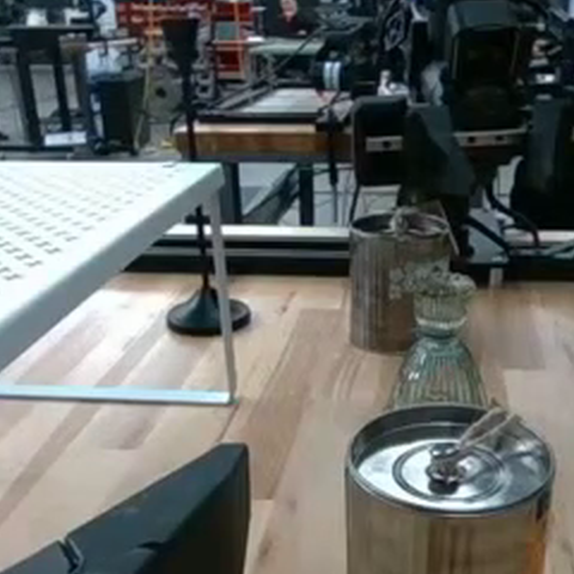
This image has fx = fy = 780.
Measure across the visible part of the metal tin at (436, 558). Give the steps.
Actual size ~ 7.2 cm
Edge pixels: (347, 558), (544, 558)
Size in pixels = 544 - 347 = 197 px
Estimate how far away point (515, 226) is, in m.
0.76
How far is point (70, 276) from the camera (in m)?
0.27
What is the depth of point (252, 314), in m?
0.62
